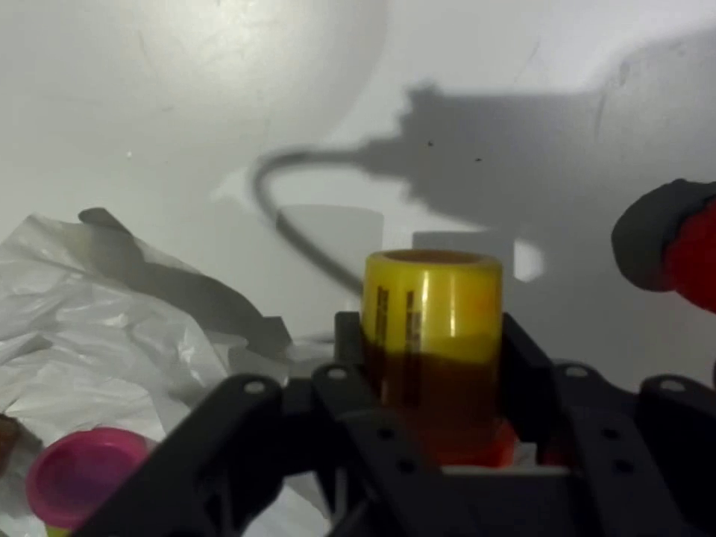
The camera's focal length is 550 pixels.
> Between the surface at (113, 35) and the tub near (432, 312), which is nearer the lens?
the tub near (432, 312)
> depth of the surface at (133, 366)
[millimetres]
200 mm
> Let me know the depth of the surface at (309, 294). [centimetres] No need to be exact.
24 cm
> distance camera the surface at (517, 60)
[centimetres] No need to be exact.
20 cm
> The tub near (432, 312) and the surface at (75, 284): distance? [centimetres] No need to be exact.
13 cm
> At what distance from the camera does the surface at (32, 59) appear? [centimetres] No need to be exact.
21 cm
